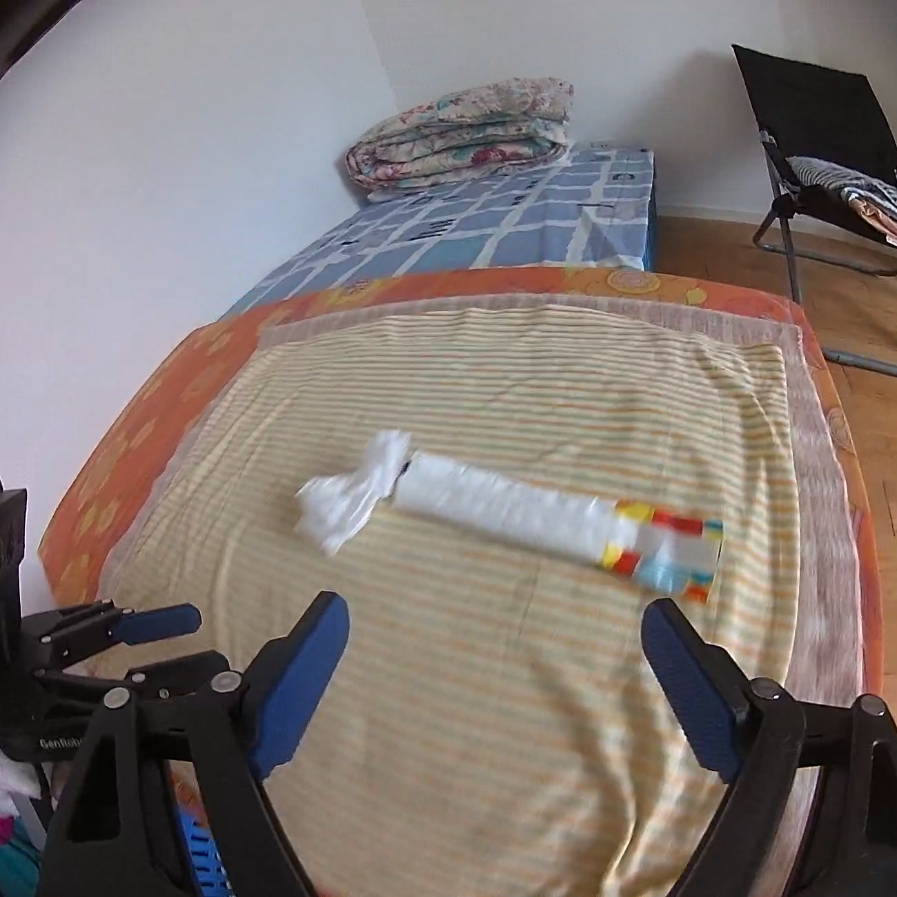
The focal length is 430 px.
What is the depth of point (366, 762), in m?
0.183
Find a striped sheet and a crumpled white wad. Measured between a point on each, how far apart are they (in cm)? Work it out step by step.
Striped sheet: pixel (486, 691), depth ≈ 19.8 cm
Crumpled white wad: pixel (348, 501), depth ≈ 25.4 cm
Offset in the image plane ≈ 12.8 cm
Depth offset = 25.4 - 19.8 = 5.6 cm
Straight-line distance = sqrt(offset in the image plane^2 + depth offset^2) = sqrt(12.8^2 + 5.6^2) = 14.0 cm
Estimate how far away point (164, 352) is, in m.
0.763
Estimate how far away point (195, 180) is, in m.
0.681
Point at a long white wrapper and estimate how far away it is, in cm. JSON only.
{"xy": [507, 511], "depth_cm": 24.6}
